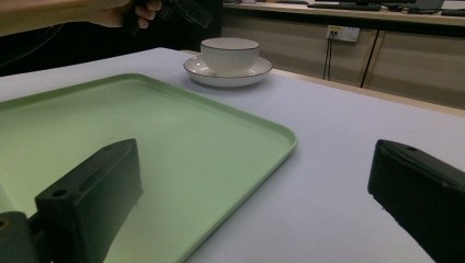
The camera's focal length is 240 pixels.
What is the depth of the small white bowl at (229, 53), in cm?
44.9
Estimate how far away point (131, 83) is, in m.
0.448
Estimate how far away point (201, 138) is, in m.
0.296
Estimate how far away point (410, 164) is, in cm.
7.3
